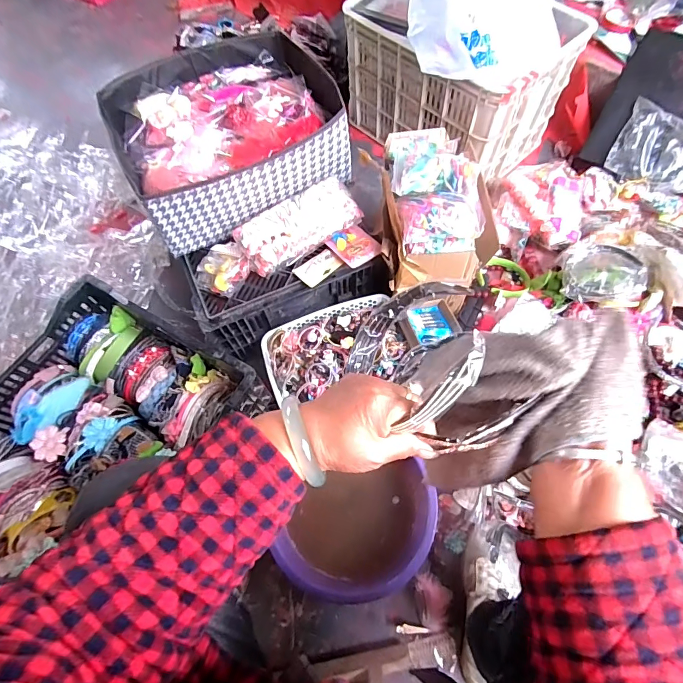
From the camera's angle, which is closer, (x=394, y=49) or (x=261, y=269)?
(x=261, y=269)

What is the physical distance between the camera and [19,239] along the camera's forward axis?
986 mm

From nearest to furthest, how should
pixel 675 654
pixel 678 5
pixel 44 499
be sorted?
pixel 675 654
pixel 44 499
pixel 678 5

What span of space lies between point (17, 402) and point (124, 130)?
1.801 feet

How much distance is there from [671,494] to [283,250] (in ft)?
2.605

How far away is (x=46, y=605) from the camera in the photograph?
0.796 ft

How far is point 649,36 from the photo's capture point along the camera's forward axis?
3.401ft

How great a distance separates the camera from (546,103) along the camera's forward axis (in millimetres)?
1009

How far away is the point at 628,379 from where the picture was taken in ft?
0.915

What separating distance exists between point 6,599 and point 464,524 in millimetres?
678

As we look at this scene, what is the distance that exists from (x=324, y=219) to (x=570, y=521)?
62.0cm

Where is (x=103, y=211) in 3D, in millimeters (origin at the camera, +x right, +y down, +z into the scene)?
(-633, -345, 1054)

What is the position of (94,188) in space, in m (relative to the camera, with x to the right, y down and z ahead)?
(-0.626, -0.388, 1.003)

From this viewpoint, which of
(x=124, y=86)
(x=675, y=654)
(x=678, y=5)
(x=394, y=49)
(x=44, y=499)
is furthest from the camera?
(x=678, y=5)

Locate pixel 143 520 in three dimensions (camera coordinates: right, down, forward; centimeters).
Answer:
(-13.4, 12.1, 26.8)

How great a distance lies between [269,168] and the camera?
2.239ft

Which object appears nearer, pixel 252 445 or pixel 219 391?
pixel 252 445

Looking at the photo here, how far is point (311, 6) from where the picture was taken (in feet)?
4.696

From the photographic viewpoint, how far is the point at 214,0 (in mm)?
1579

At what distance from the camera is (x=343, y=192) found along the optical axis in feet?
2.479

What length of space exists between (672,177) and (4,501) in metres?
1.544

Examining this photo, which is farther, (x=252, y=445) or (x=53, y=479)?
(x=53, y=479)

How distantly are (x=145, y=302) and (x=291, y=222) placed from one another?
1.474 ft
